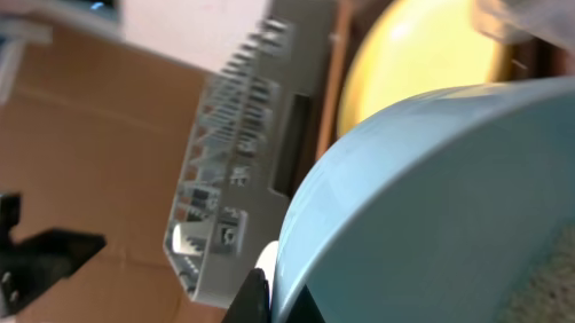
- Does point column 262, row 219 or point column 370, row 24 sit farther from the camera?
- Point column 262, row 219
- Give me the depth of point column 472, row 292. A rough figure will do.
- Around 126 millimeters
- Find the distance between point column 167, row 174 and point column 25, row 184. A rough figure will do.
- Around 366 millimeters
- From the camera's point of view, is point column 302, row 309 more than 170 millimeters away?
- Nope
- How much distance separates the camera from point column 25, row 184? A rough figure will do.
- Around 936 millimeters
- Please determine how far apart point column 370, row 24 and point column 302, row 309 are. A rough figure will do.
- Around 431 millimeters
